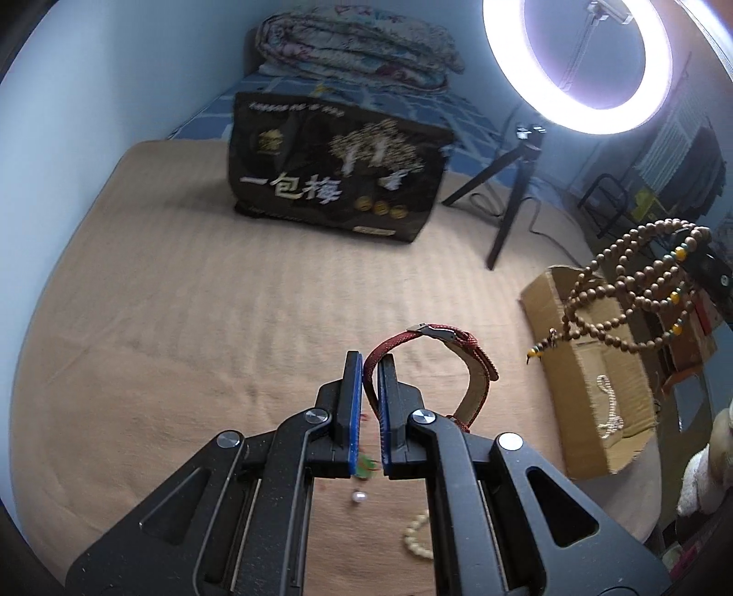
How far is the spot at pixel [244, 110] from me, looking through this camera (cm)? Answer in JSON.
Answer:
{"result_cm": 22.5}
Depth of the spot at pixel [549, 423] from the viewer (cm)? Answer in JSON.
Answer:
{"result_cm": 24.3}
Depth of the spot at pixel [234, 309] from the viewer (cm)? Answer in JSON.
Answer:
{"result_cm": 24.3}
